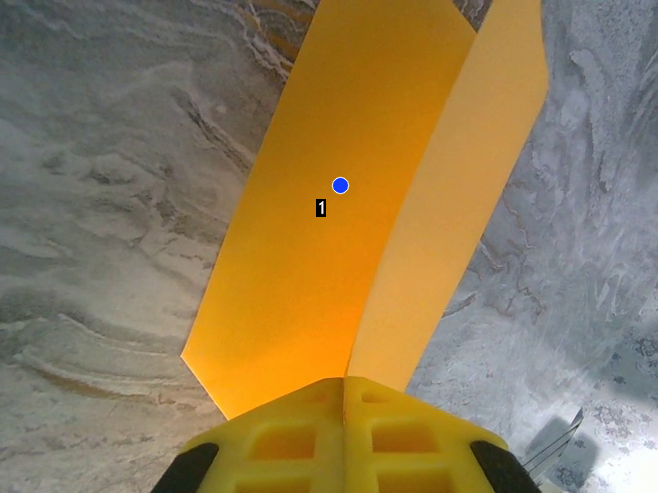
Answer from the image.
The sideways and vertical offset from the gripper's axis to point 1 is 0.000m left and 0.046m up.
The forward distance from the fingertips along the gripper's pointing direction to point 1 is 0.016m.
